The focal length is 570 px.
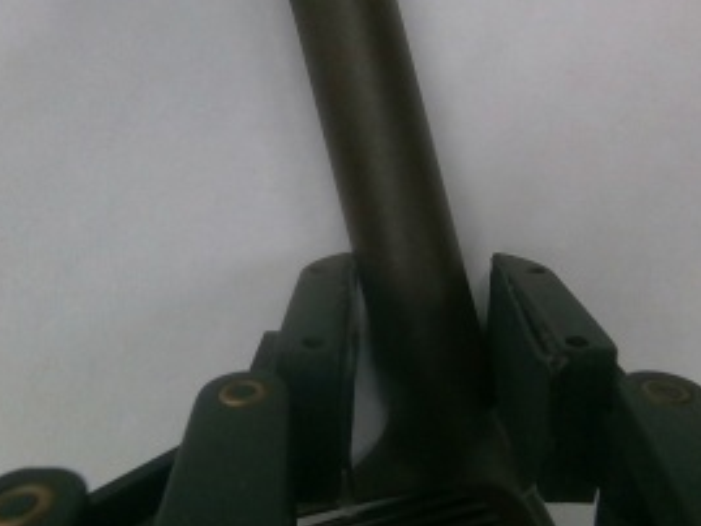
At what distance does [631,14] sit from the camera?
0.382 ft

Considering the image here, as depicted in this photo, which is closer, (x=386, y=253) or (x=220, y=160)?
(x=386, y=253)

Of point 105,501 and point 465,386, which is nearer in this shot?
point 105,501

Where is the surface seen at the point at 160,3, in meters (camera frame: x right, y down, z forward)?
(-0.037, -0.051, 0.112)

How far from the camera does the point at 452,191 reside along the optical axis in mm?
113

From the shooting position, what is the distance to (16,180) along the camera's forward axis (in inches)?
4.30

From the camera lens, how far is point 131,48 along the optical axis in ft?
0.37

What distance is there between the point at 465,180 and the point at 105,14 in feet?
0.26

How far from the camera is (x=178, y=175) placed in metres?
0.11

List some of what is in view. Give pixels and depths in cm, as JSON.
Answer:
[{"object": "pen", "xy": [389, 178], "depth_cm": 8.2}]

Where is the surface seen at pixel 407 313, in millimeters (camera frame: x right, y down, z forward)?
(8, 7, 83)

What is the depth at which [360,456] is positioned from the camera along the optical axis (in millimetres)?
85

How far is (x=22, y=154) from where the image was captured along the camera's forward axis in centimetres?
10.9

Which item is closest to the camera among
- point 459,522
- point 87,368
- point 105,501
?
point 105,501

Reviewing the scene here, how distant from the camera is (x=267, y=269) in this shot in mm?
110

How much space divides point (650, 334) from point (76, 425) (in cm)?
11.4

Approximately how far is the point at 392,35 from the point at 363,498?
6.9 centimetres
